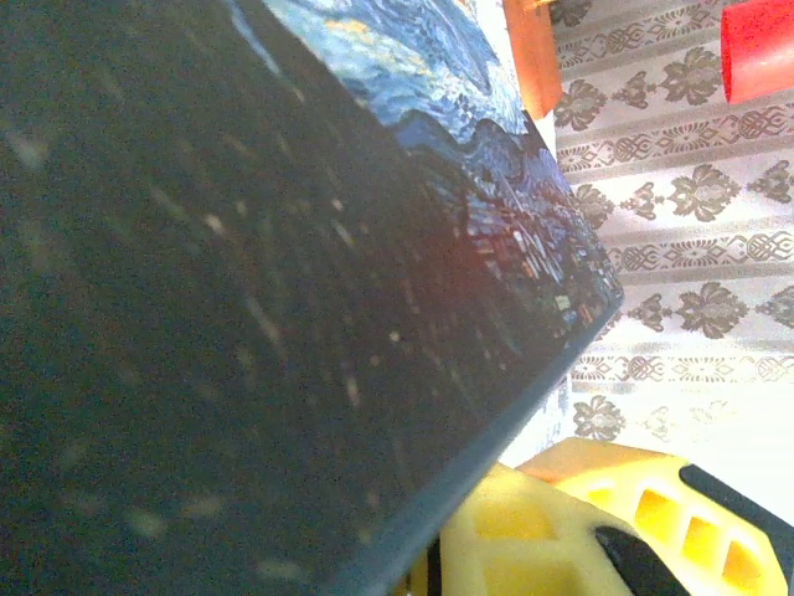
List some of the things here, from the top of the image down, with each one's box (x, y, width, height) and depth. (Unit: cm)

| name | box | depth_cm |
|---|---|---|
| orange object | [504, 0, 58, 119] | 47.5 |
| orange object | [721, 0, 73, 104] | 41.4 |

